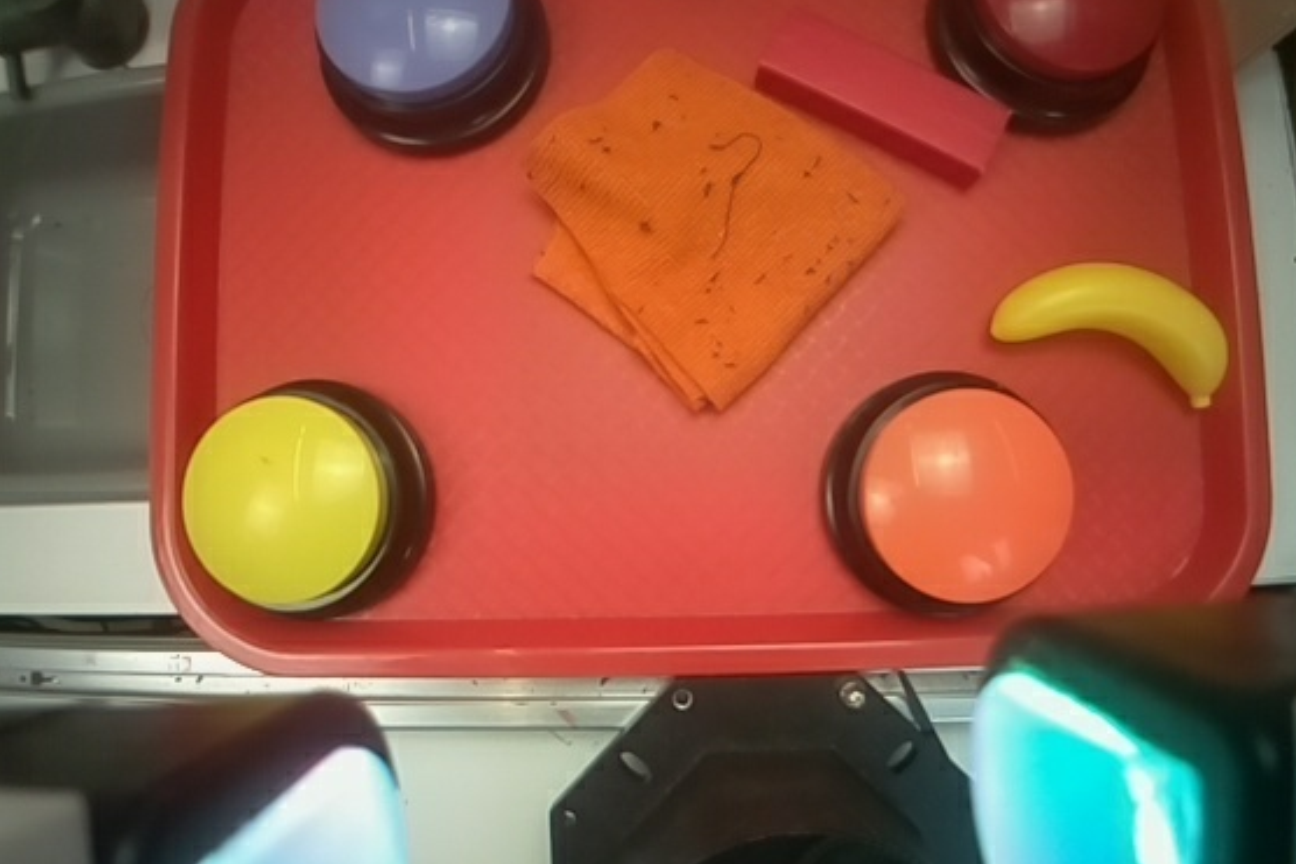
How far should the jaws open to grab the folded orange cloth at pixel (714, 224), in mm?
About 113 mm.
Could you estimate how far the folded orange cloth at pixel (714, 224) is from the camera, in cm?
About 27.7 cm.
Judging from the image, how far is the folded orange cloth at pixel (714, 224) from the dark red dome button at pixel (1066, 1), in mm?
About 150 mm.
